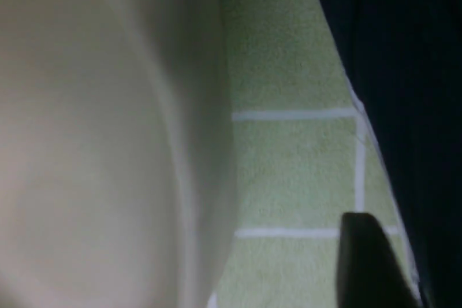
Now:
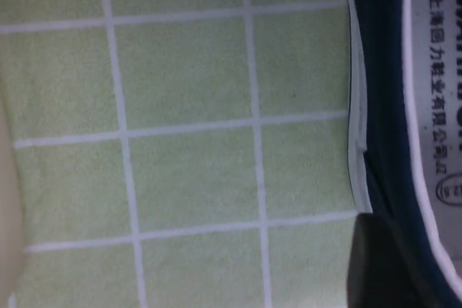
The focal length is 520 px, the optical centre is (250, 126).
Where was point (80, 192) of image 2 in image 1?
[299, 177]
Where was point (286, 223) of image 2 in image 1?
out of view
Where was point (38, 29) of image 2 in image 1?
out of view
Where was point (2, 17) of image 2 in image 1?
out of view
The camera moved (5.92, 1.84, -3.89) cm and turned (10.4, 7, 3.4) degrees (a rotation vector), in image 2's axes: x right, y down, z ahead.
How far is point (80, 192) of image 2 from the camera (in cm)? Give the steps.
In image 1: (299, 177)
Lens distortion: small
With the camera's turn undone = (299, 177) rotated by (-10.4, -7, -3.4) degrees = (242, 273)
Shift in x = 242 - 80 = 162 px
Pixels from centre = 242 - 250 = -8 px
Depth = (focal length * move right - pixels from centre * move ahead) / shift = (520 * 5.92 - (-8) * (-3.89)) / 162 = (3078.4 - 31.12) / 162 = 3047.28 / 162 = 18.8 cm
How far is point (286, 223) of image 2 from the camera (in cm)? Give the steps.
In image 1: out of view, so can't triangulate
Depth by eye ≈ 19.9 cm
